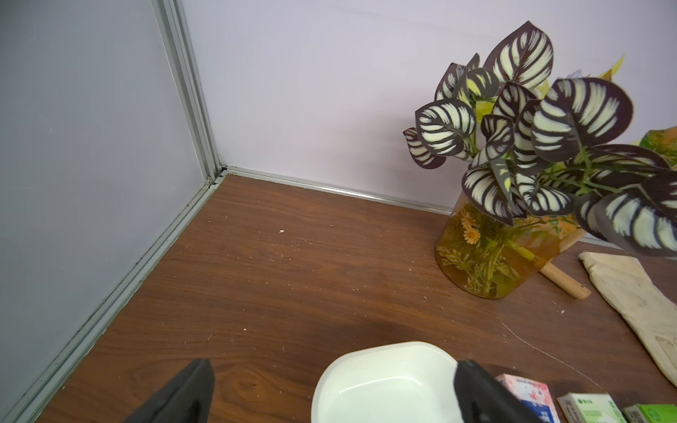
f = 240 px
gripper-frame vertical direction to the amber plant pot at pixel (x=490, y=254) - Down.
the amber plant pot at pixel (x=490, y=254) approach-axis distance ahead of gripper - 24.0 centimetres.
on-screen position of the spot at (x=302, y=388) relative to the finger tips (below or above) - Below.
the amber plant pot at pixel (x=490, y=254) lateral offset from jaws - 22.7 centimetres to the right.
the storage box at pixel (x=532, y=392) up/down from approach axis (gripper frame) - 19.8 centimetres down.
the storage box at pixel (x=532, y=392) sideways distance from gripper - 23.0 centimetres to the right.
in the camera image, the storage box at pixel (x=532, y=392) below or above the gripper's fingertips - Below.
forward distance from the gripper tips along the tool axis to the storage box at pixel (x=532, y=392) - 10.6 centimetres.
